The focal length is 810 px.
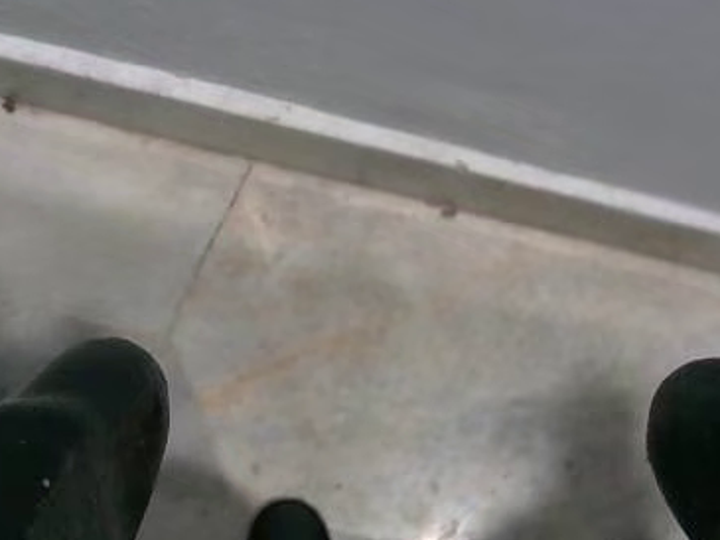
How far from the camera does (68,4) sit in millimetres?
550

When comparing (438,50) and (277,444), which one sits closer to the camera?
(438,50)

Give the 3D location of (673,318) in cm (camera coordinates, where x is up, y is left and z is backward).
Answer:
(-4.4, -27.8, -71.2)

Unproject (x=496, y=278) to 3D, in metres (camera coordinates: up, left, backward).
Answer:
(-0.010, -0.118, -0.701)

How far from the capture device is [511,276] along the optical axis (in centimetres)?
70.3

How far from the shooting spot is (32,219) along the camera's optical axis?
0.670 metres

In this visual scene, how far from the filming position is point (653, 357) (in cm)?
70.1

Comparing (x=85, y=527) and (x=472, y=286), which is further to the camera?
(x=472, y=286)

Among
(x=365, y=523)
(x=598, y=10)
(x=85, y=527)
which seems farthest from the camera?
(x=365, y=523)

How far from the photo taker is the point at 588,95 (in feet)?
1.706

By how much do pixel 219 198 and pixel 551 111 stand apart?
29.0 cm

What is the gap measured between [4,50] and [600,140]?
17.63 inches

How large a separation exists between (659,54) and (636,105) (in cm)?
5.9

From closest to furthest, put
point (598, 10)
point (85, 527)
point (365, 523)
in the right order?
point (85, 527)
point (598, 10)
point (365, 523)

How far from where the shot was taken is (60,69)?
622 millimetres

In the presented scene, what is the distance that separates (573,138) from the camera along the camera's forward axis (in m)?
0.576

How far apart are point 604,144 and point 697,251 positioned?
17.9 cm

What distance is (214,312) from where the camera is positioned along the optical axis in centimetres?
66.7

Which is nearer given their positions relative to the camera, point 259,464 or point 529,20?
point 529,20

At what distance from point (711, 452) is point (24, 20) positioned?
603mm

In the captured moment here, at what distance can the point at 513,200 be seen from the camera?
67.0 cm

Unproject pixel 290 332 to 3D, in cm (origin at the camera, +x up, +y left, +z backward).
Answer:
(-5.4, 5.8, -67.1)

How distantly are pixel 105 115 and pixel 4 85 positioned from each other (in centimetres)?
8.4
